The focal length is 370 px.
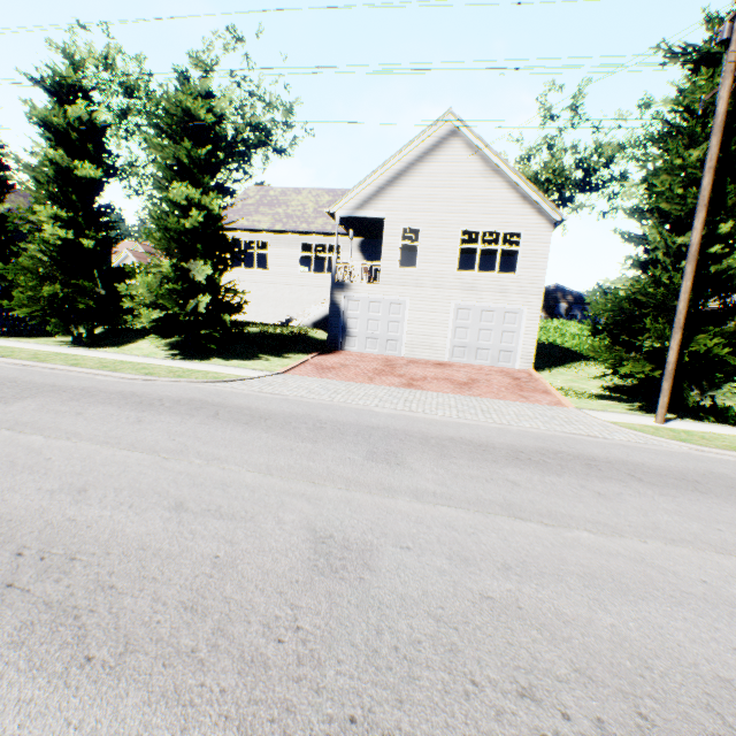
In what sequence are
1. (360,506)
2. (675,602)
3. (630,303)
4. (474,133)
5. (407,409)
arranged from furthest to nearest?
(474,133) > (630,303) > (407,409) > (360,506) > (675,602)

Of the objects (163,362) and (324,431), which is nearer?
(324,431)

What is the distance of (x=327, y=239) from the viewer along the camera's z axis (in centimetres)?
2369

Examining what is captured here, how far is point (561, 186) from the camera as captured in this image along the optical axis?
116 feet

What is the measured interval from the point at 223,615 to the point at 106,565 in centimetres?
128

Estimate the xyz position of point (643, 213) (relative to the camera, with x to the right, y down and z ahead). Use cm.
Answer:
(914, -514, 1222)

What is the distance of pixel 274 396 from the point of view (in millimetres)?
9938

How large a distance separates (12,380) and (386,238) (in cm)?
1484

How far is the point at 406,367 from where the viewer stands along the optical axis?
16.2m

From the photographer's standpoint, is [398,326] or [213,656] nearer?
[213,656]

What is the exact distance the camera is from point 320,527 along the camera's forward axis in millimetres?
4070

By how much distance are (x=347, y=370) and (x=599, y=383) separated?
37.2ft

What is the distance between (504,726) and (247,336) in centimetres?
1763

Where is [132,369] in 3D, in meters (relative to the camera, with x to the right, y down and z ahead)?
(-7.34, 0.05, 11.49)

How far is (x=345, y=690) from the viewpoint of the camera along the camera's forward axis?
2.33 metres

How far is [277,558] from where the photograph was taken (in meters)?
3.51

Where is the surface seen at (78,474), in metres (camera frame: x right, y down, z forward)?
(-3.76, 1.38, 4.79)

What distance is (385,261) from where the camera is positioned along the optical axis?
59.8ft

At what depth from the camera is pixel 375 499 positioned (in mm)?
4797

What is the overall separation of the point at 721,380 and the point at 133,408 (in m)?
16.1

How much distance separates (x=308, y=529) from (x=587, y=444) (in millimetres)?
6680

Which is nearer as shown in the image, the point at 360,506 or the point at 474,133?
the point at 360,506

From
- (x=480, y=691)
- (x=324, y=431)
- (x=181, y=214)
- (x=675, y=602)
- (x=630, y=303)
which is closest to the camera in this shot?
(x=480, y=691)
